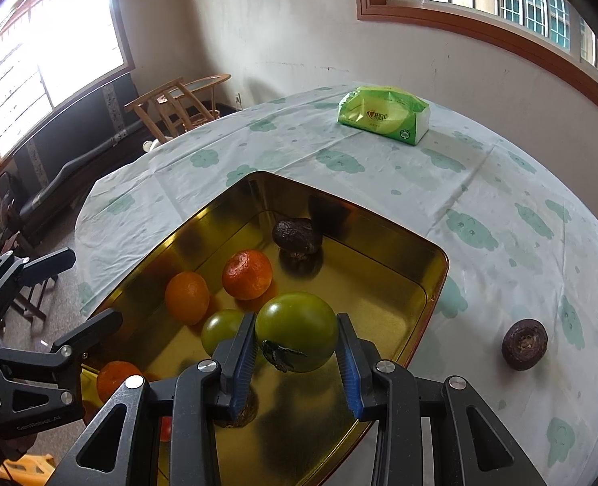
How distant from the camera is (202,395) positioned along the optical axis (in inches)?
2.36

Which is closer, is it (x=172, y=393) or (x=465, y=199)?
(x=172, y=393)

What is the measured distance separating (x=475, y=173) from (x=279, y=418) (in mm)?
367

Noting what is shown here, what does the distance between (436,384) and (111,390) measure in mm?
185

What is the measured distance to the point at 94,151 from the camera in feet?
4.814

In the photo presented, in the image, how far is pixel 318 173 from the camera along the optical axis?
286mm

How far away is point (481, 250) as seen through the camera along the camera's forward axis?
193mm

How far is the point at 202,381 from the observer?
6.5cm

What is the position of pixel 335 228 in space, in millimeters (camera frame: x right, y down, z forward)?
(30, -12, 201)

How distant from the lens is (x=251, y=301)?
18.4 cm

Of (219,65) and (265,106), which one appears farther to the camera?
(219,65)

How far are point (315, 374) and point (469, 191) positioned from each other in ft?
0.893

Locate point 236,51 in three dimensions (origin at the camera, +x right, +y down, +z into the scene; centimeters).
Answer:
(-46.0, -144.7, 140.9)

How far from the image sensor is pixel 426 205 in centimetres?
23.7

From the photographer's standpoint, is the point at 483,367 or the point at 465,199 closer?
the point at 483,367

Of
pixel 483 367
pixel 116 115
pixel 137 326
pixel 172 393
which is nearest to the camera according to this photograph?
pixel 172 393

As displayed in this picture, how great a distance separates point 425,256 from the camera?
0.152 meters

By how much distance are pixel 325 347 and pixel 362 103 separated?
1.184ft

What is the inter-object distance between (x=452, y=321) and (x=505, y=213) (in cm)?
17.9

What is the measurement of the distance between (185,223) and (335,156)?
21.3cm

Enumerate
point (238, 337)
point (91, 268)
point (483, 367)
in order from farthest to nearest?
point (91, 268) → point (483, 367) → point (238, 337)

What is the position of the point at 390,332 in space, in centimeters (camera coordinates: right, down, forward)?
(6.5, 6.3, 15.8)

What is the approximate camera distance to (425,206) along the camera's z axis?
0.777ft
